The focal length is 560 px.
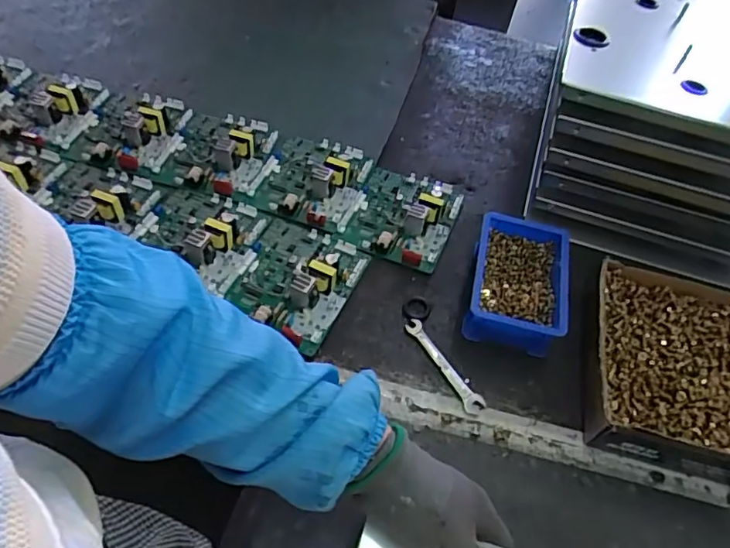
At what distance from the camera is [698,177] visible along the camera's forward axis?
2.109 feet

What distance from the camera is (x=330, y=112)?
0.960 meters

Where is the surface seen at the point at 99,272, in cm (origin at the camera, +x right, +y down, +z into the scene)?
(-13.1, -0.1, 27.4)

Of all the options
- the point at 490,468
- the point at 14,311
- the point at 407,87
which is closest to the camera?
the point at 14,311

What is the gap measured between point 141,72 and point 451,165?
1.691 feet

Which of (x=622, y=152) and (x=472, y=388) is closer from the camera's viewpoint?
(x=472, y=388)

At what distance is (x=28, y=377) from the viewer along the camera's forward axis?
25.6 centimetres

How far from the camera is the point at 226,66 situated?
3.227 feet

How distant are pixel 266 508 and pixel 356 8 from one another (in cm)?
85.4

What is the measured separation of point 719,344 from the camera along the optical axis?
61.4 cm

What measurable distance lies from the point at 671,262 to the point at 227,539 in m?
0.625

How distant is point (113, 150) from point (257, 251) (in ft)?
0.850

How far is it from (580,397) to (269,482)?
14.11 inches

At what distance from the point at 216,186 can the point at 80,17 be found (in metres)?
0.531

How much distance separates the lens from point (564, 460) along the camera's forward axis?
54.5 centimetres

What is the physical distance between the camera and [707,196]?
2.155ft

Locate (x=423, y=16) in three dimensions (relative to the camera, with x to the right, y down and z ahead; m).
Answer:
(0.113, -0.498, 1.077)

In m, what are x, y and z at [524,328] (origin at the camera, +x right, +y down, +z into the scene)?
(0.164, 0.056, 0.571)

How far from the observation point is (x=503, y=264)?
65.9 centimetres

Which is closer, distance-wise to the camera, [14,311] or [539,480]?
[14,311]

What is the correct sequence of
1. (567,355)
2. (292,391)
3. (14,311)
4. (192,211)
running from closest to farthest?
(14,311)
(292,391)
(567,355)
(192,211)

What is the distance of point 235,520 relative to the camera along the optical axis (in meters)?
0.485

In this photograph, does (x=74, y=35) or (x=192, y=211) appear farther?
(x=74, y=35)
